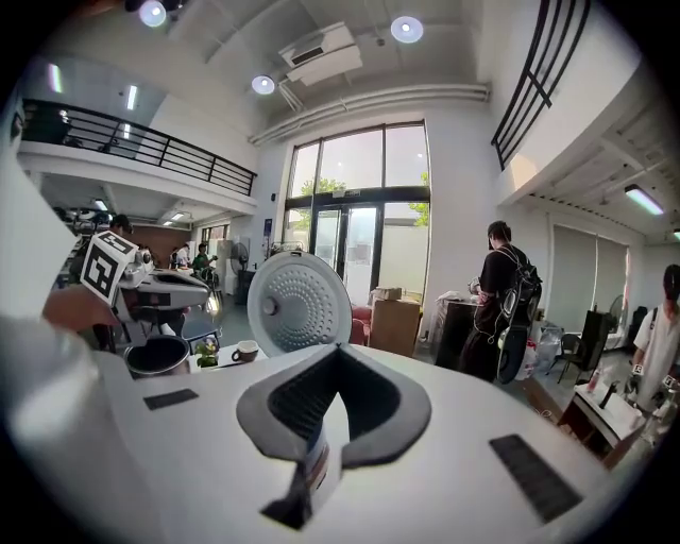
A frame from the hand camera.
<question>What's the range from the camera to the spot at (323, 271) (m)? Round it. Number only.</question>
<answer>0.3</answer>
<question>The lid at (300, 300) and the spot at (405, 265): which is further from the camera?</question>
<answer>spot at (405, 265)</answer>
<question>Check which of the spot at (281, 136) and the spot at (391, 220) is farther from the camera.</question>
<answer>spot at (281, 136)</answer>
